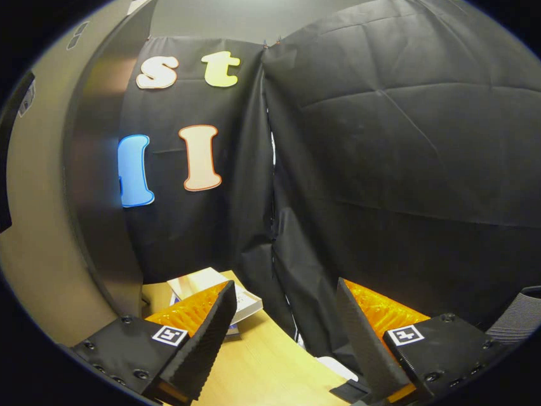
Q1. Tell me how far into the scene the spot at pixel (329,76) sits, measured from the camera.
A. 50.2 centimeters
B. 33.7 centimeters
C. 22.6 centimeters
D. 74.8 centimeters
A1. A

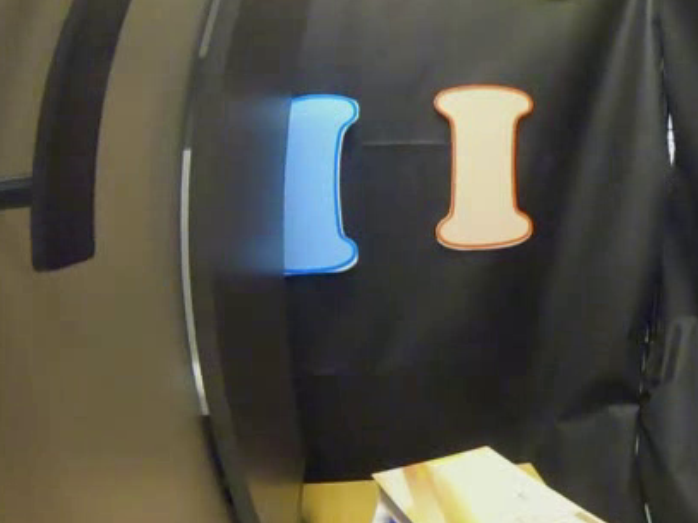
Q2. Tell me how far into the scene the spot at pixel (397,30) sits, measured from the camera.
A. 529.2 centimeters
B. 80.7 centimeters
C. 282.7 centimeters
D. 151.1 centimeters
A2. B

